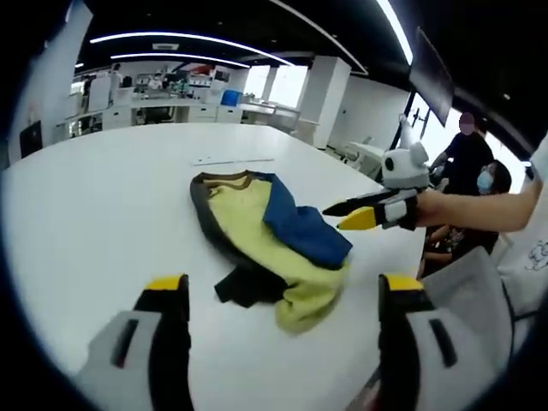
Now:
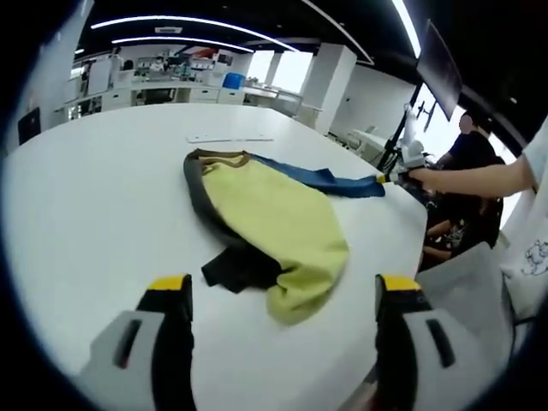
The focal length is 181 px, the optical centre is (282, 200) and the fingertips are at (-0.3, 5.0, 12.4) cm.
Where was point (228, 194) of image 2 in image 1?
[233, 217]
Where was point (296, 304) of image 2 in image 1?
[302, 315]
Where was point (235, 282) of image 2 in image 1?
[246, 297]
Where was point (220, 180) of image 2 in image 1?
[225, 203]
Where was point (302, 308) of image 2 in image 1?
[308, 319]
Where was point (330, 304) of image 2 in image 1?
[333, 314]
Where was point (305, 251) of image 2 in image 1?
[307, 268]
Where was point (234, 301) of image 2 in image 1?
[245, 315]
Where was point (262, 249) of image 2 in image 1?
[268, 268]
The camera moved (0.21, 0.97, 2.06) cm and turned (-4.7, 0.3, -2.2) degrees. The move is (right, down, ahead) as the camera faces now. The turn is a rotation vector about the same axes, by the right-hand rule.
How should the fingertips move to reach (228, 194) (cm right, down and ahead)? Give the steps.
Match in image 1: (233, 217)
Lens distortion: small
With the camera's turn undone = (233, 217) rotated by (4.7, -0.3, 2.2) degrees = (232, 200)
Parallax in y = 200 - 194 = 6 px, too small to triangulate
Depth by eye ≈ 28.1 cm
Right of the camera ≈ -8.7 cm
Down from the camera ≈ -1.0 cm
From the fingertips = (right, down, depth) - fingertips = (-8.7, -1.0, 28.1) - (-0.3, 5.0, 12.4) = (-8.4, -6.0, 15.7) cm
Between the fingers? no
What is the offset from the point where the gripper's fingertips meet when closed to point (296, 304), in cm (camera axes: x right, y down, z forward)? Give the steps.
Match in image 1: (302, 315)
Lens distortion: too large to triangulate
Depth by eye ≈ 15.9 cm
Right of the camera ≈ 1.4 cm
Down from the camera ≈ 10.3 cm
From the fingertips = (right, down, depth) - fingertips = (1.4, 10.3, 15.9) - (-0.3, 5.0, 12.4) = (1.7, 5.3, 3.5) cm
Between the fingers? no
